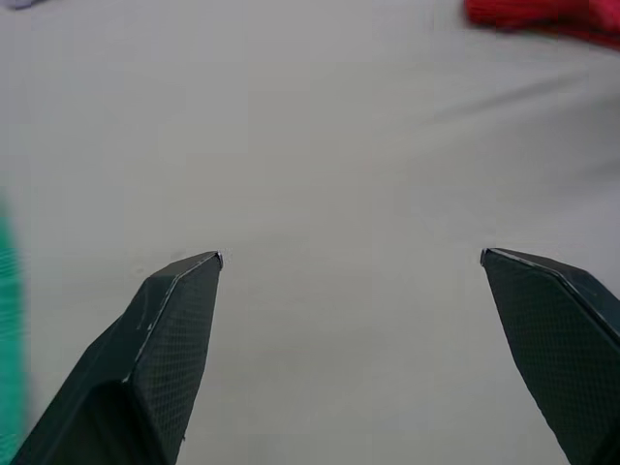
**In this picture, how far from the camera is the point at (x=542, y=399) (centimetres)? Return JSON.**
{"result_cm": 7.5}

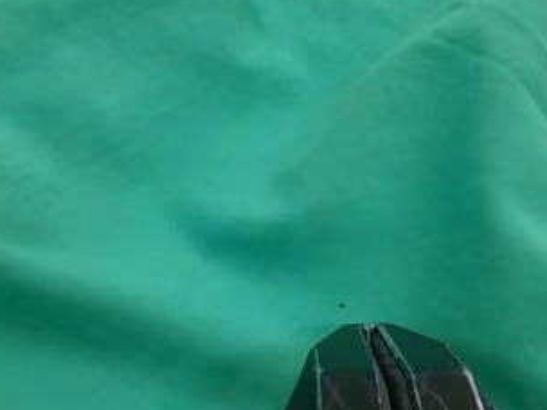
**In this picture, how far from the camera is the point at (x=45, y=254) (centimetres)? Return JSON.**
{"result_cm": 9.4}

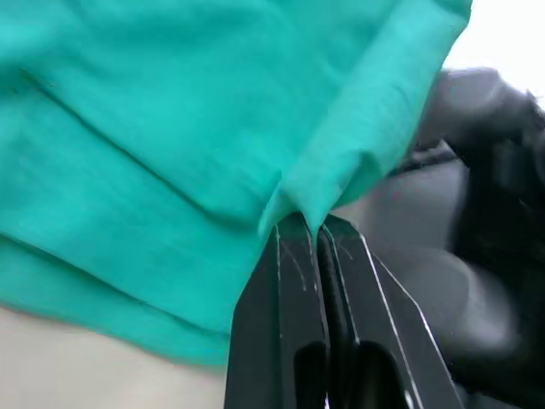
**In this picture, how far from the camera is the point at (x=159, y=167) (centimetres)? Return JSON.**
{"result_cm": 13.2}

